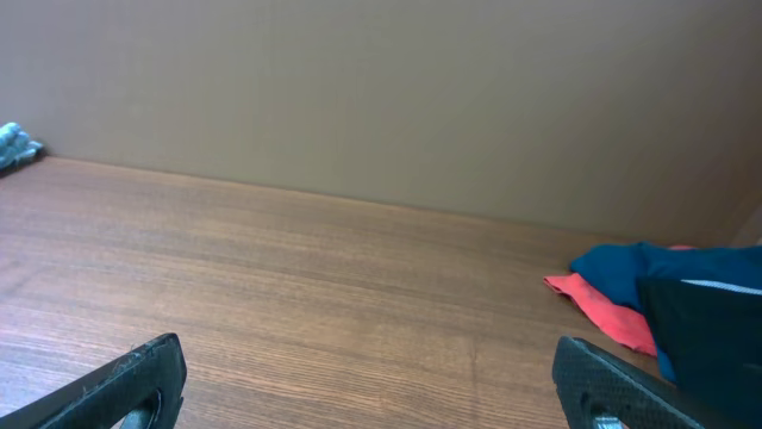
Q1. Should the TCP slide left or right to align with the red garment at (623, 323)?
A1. Right, that's it.

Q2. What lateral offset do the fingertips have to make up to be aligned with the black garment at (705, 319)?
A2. About 29.6 cm right, I think.

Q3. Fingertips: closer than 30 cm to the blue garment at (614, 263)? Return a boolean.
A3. false

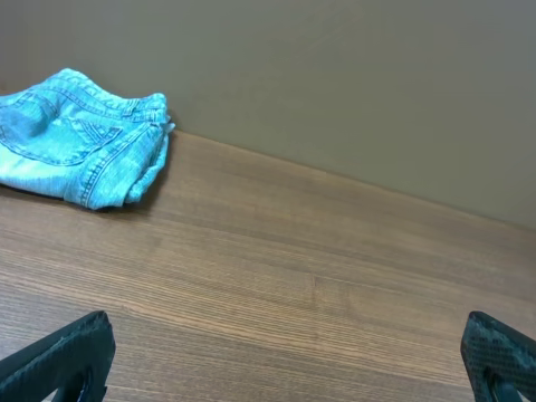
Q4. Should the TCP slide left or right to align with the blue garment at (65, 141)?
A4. Left, that's it.

